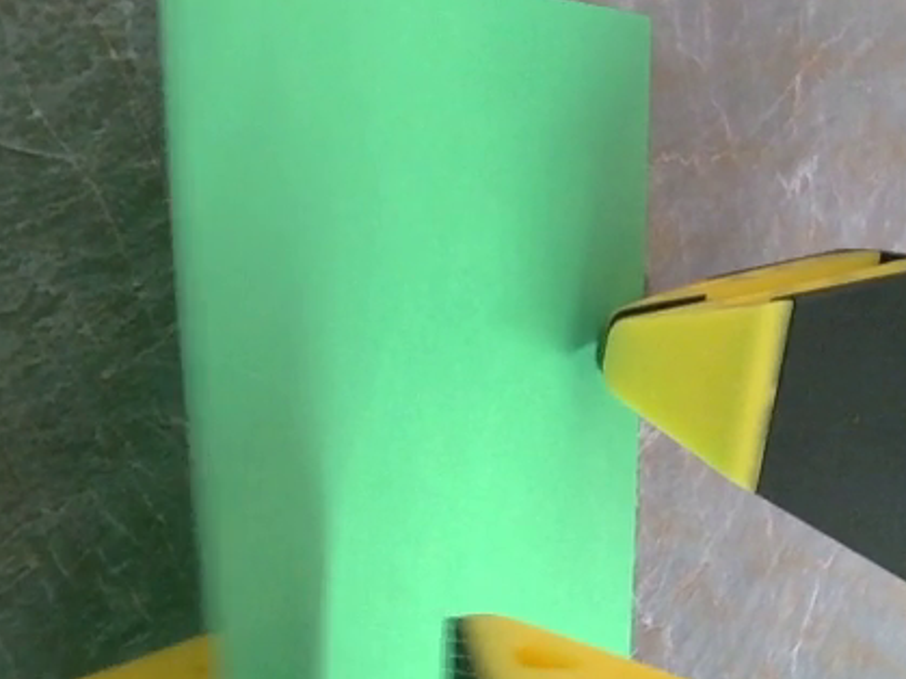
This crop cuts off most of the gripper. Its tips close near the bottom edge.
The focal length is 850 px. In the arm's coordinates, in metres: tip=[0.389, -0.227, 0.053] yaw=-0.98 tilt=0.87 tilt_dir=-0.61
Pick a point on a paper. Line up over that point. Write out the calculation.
Paper: pixel (403, 249)
Spot straight below the gripper: (176, 554)
Gap right in the image ≈ 0.045 m
Gap up in the image ≈ 0.040 m
Image right, in the arm's axes = (cos(yaw), sin(yaw)) = (cos(-0.98), sin(-0.98)) = (0.557, -0.830)
Image up, in the arm's axes = (-sin(yaw), cos(yaw)) = (0.830, 0.557)
Move = gap right * image right + gap up * image up = 0.045 * (0.557, -0.830) + 0.040 * (0.830, 0.557) = (0.058, -0.015) m
Goal = tip + move = (0.389, -0.227) + (0.058, -0.015) = (0.447, -0.242) m
Distance to move = sqrt(0.058^2 + (-0.015)^2) = 0.060 m
Lined up to begin with (within 0.02 m)? 0.060 >= 0.02, so no
